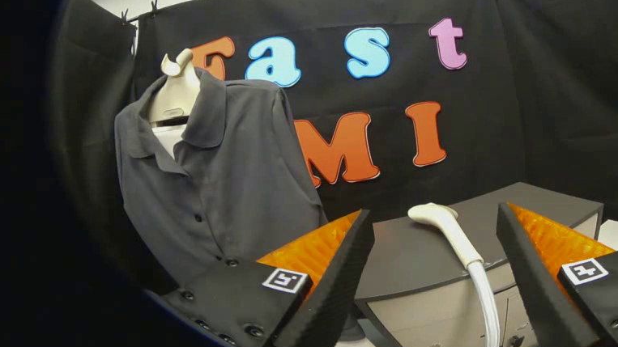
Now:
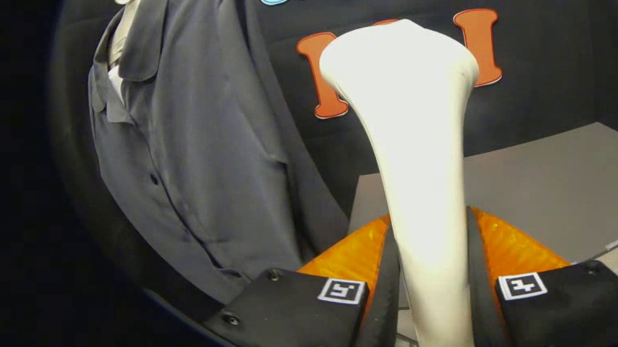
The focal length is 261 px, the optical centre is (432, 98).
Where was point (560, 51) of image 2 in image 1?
[494, 130]
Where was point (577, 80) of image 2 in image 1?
[511, 152]
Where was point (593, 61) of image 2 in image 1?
[524, 135]
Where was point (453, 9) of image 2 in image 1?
[405, 102]
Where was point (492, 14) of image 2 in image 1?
[436, 106]
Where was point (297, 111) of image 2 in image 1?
hidden
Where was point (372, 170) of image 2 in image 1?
hidden
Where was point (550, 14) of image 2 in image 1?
[484, 100]
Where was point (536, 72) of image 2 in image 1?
[474, 149]
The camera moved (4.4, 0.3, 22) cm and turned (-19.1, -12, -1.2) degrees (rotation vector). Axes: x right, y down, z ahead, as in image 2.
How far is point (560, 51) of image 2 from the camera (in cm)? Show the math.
Match in image 1: (494, 130)
Lens distortion: too large to triangulate
Depth ≈ 105.2 cm
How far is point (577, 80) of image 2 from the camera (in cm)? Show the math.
Match in image 1: (511, 152)
Lens distortion: too large to triangulate
Depth ≈ 109.6 cm
